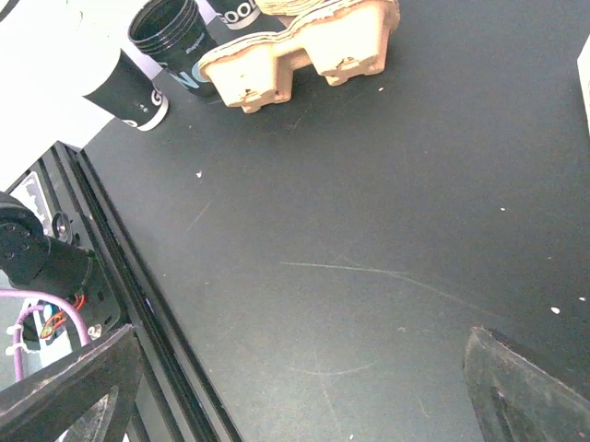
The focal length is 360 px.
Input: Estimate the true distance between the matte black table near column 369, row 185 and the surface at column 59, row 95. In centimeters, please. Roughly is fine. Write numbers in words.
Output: fifty-five centimetres
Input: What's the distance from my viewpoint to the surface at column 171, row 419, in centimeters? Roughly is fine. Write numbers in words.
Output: thirty-one centimetres
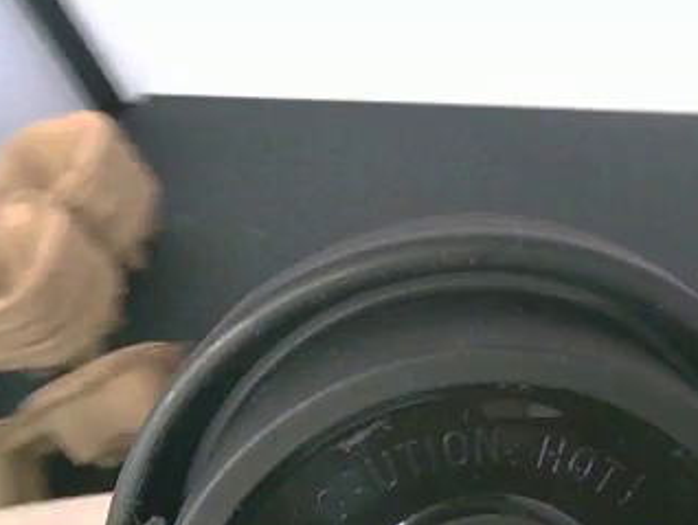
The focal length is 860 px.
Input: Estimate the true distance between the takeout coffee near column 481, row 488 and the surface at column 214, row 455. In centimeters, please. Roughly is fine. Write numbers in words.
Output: three centimetres
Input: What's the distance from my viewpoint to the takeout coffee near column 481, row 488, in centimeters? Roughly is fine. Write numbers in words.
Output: nine centimetres
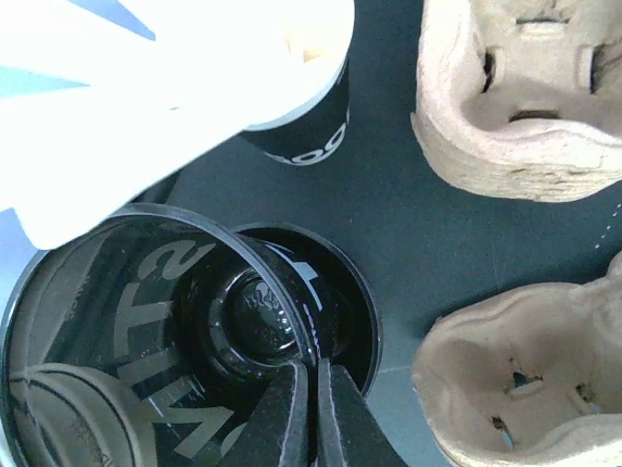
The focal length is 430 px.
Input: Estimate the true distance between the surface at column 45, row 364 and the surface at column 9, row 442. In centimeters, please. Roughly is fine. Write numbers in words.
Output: two centimetres
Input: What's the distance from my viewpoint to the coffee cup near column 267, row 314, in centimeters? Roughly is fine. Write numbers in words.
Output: nineteen centimetres
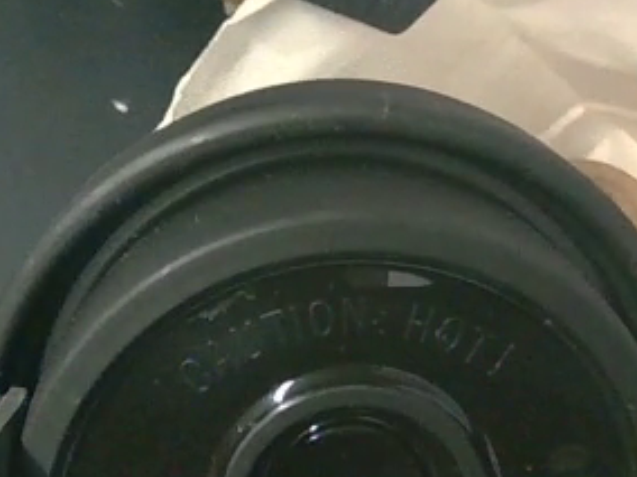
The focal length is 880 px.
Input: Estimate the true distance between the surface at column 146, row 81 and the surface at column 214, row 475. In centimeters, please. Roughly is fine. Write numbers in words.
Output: forty-three centimetres
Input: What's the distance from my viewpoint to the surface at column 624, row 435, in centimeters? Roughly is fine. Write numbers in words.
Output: nine centimetres
